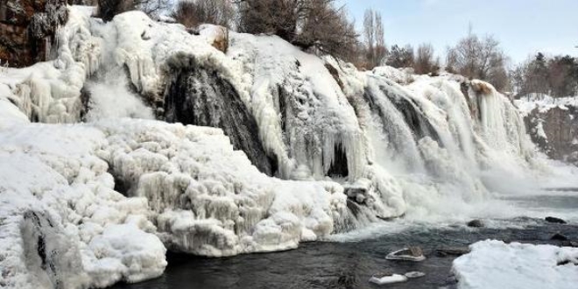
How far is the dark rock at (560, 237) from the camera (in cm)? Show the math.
Edge pixels: (550, 237), (569, 239)
Actual size ≈ 39.8 cm
Size in the image = √((569 − 550)² + (239 − 237)²) = 19 px
Focal length ≈ 490 px
Depth = focal length × actual size / size in the image = 490 × 39.8 / 19 = 1026.4 cm
